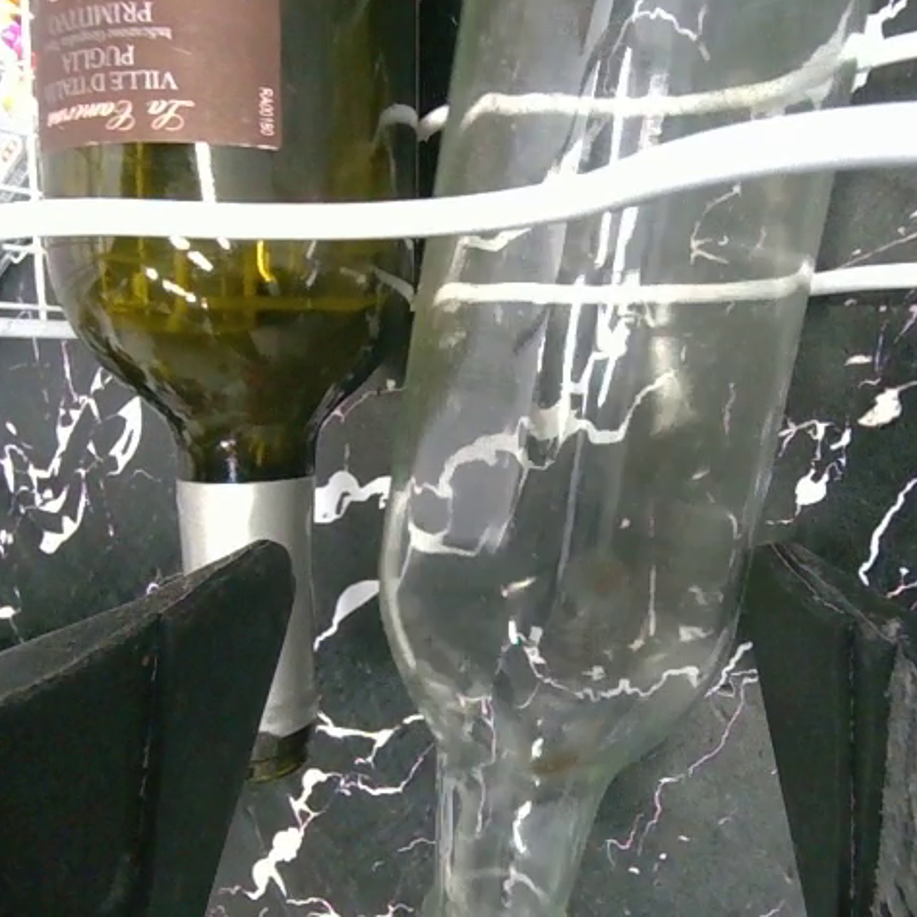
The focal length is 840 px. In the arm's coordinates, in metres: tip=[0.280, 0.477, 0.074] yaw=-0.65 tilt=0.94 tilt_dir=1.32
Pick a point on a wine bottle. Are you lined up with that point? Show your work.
Wine bottle: at (211, 89)
Where the gripper would land if it went straight down: (520, 560)
Error right in the picture ≈ -0.047 m
Error up in the picture ≈ 0.083 m
Picture right, in the arm's axes = (cos(yaw), sin(yaw)) = (cos(-0.65), sin(-0.65)) = (0.796, -0.605)
Picture up, in the arm's axes = (-sin(yaw), cos(yaw)) = (0.605, 0.796)
Move = error right * picture right + error up * picture up = -0.047 * (0.796, -0.605) + 0.083 * (0.605, 0.796) = (0.013, 0.095) m
Goal = tip + move = (0.280, 0.477) + (0.013, 0.095) = (0.293, 0.572) m
Distance to move = sqrt(0.013^2 + 0.095^2) = 0.096 m
Lined up (within 0.02 m)? 0.096 >= 0.02, so no
